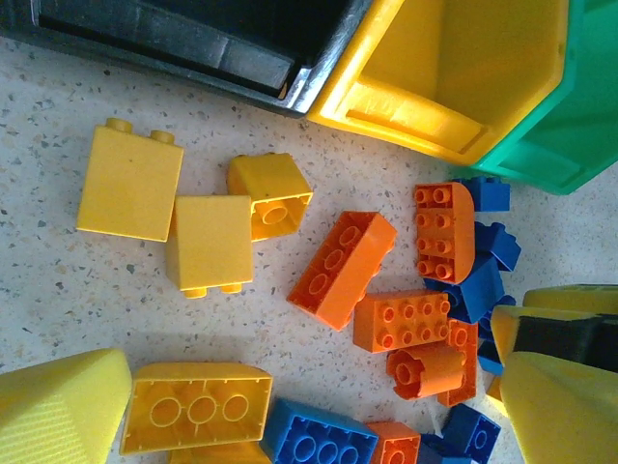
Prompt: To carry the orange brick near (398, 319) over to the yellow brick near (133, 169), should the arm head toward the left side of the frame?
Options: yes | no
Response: yes

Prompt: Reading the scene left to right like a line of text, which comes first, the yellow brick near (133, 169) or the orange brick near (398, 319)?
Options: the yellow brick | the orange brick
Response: the yellow brick

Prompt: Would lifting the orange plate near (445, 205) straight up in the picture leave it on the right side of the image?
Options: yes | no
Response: yes

